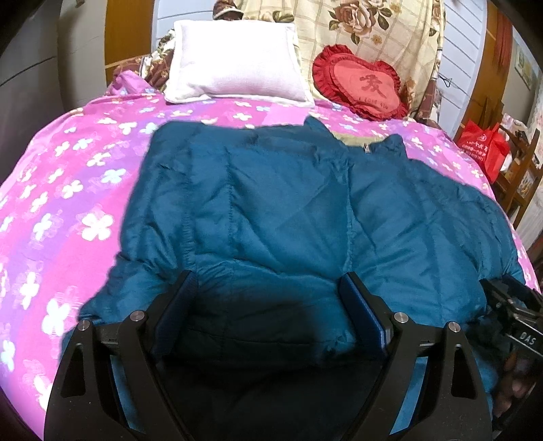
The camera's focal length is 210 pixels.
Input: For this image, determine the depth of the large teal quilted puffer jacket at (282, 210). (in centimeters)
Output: 11.8 cm
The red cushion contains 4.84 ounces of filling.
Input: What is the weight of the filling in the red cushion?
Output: 4.84 ounces.
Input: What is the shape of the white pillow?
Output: The white pillow is roughly rectangular.
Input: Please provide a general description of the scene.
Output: A dark teal quilted item lies on a bed covered with a pink floral sheet, with black gripper fingers in the foreground. A white pillow and a red cushion rest behind it, in front of a beige curtain with a floral print.
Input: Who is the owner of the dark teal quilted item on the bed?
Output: The photo does not show who owns the dark teal quilted item.
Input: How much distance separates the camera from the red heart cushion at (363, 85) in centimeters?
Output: 64.2 cm
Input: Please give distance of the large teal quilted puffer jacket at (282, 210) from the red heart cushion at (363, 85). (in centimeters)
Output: 83.7 cm
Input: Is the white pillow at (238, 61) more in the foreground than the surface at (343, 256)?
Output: no
